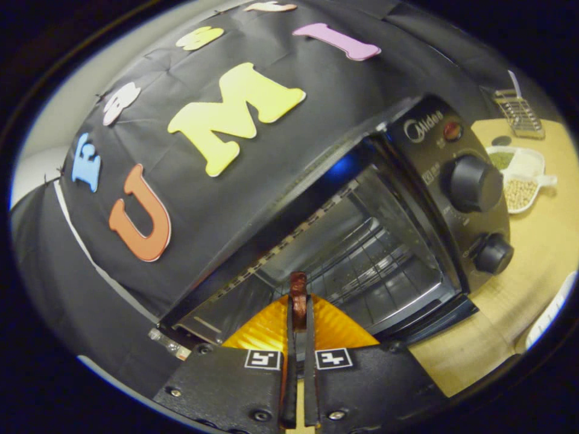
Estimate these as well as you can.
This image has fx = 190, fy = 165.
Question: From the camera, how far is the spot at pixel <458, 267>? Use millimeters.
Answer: 95 mm, roughly.

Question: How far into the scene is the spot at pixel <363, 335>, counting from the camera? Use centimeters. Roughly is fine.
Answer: About 8 cm.

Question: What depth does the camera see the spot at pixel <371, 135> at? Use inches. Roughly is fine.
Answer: Estimated at 3 in.

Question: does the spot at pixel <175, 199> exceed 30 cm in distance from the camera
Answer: Yes

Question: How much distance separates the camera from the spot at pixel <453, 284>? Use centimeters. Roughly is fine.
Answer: It's roughly 11 cm from the lens.

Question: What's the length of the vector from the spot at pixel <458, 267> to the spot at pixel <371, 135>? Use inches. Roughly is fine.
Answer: Roughly 5 in in a straight line.

